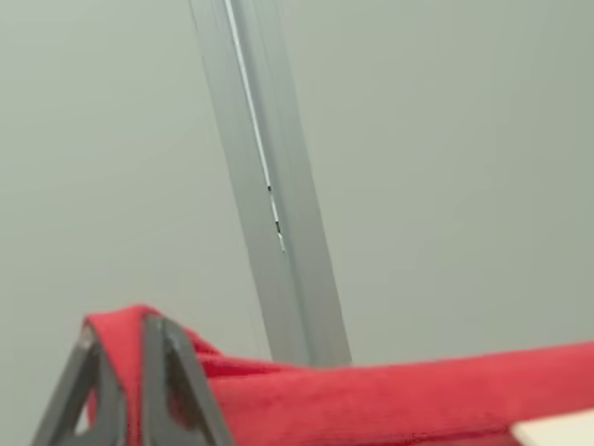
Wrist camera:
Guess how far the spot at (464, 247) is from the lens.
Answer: 57.6 cm.
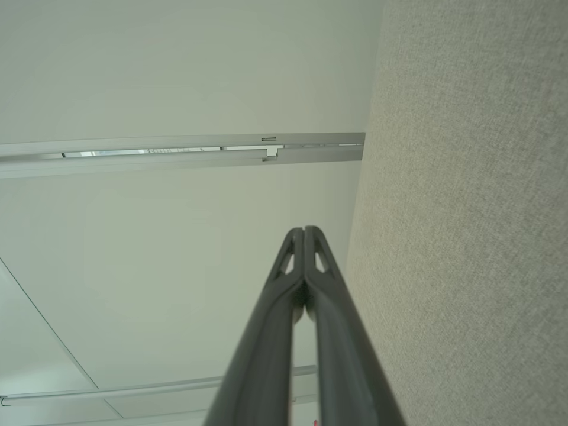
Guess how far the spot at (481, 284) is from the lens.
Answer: 18.3 cm.
